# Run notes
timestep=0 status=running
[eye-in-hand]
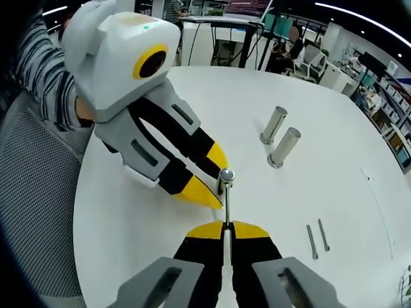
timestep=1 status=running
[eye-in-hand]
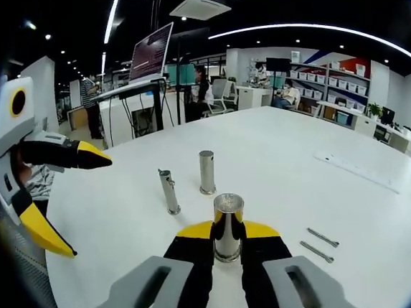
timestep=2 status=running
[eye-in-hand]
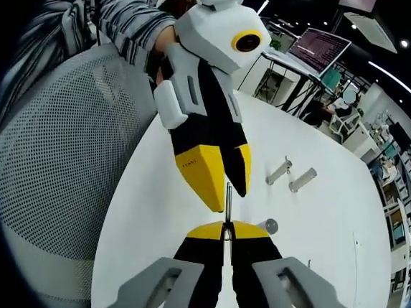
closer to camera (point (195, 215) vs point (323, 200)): Point (195, 215).
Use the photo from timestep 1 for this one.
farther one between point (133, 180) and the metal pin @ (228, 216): Point (133, 180).
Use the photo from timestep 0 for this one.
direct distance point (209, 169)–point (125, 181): 4.4 in.
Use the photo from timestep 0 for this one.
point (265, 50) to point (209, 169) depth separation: 46.9 in.
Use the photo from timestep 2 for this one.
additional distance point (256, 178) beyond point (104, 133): 2.8 in.
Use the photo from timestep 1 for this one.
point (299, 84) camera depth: 159.4 in.
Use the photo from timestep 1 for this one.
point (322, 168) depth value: 10.3 in.
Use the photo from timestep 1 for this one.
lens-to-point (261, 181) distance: 9.6 in.
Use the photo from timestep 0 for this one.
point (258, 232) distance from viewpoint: 3.3 in.
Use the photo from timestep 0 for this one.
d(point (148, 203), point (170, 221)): 1.3 in.
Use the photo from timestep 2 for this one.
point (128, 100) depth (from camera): 9.1 in.
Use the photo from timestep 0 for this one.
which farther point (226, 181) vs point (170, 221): Point (170, 221).
